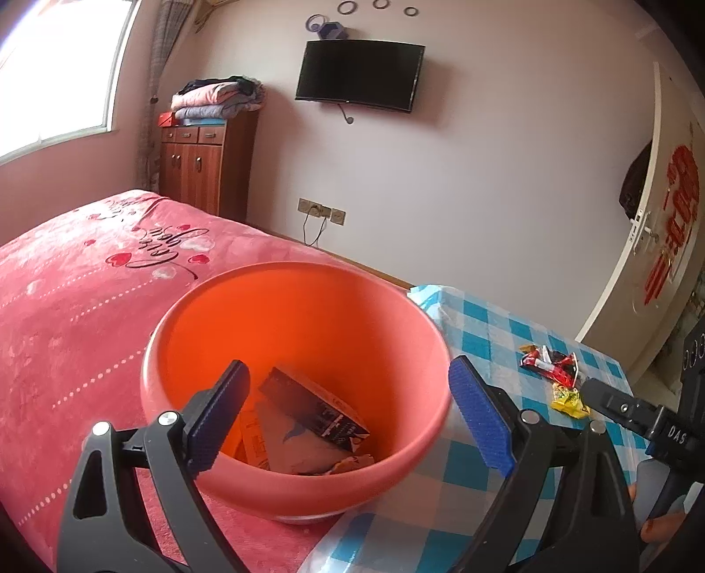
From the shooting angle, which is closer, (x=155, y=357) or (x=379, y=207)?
(x=155, y=357)

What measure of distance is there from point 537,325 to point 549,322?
3.895 ft

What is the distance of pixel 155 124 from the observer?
1563mm

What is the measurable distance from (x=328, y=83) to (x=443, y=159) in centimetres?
78.6

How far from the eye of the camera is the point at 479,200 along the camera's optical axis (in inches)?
50.18

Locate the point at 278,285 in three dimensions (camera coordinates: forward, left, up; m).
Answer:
(0.258, 0.068, 0.002)

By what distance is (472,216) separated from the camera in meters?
1.327

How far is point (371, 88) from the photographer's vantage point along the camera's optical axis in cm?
116.0

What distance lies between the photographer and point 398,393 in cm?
22.5

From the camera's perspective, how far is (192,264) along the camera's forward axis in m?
0.610

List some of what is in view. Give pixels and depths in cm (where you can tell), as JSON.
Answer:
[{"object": "white door", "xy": [652, 229]}, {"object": "wooden cabinet", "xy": [203, 168], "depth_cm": 156.1}, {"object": "red wrapper", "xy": [551, 364], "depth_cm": 33.7}, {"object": "mounted TV", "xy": [359, 75], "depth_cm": 114.4}, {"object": "pink bedspread", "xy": [66, 309]}, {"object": "orange plastic bin", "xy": [309, 309], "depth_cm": 27.3}]

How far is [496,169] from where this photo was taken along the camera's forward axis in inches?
45.81

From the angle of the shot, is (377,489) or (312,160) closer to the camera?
(377,489)

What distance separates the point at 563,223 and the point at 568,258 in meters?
0.206

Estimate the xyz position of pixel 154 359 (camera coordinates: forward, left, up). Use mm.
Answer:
(129, 118, -44)

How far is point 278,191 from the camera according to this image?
175.9 centimetres

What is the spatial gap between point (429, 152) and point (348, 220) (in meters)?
0.650

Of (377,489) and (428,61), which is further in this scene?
(428,61)
